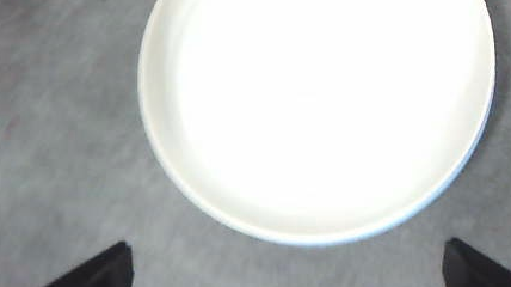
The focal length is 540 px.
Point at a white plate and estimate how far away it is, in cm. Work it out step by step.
Location: (316, 71)
Edge pixels: (139, 70), (493, 70)
Apparent size = 493 − 139 = 354 px
Physical size ≈ 20.8 cm
Depth = focal length × physical size ÷ apparent size = 540 × 20.8 ÷ 354 = 31.7 cm
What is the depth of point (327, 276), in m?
0.307
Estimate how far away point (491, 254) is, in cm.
29.2
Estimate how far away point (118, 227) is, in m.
0.340
